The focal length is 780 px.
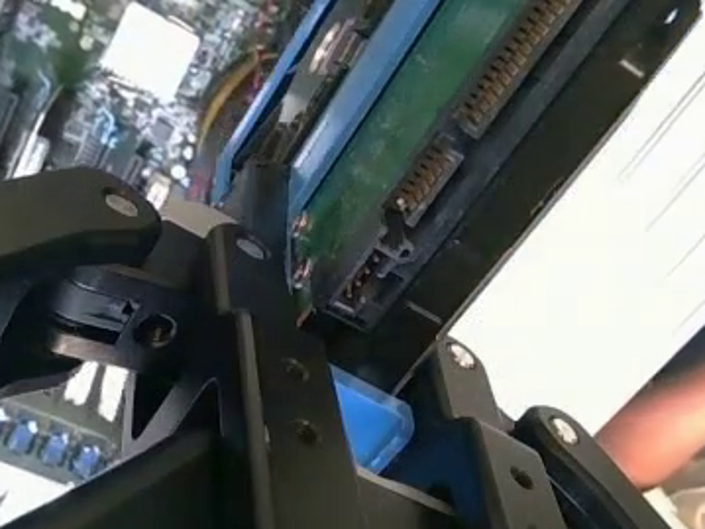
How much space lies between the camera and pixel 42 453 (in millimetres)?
443

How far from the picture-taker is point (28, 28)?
0.451 m

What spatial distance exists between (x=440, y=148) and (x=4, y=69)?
427 mm

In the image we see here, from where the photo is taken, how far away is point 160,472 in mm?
79

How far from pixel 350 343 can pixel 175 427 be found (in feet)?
0.111

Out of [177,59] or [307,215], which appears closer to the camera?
[307,215]

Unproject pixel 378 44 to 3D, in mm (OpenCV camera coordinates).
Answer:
(5, -40, 143)

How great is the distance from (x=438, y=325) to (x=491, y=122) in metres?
0.032

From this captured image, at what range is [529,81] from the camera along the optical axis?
107mm

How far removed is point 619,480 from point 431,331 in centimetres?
3.4

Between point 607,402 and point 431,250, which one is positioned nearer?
point 431,250

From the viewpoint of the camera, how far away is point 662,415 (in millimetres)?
860

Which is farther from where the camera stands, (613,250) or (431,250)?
(613,250)

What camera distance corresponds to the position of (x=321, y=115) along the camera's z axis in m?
0.157

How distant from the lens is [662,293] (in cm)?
63.9

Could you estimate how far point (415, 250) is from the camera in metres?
0.117

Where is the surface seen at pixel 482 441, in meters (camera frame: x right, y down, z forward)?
(0.017, 0.023, 0.103)

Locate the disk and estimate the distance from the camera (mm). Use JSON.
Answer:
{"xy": [472, 65], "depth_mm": 111}
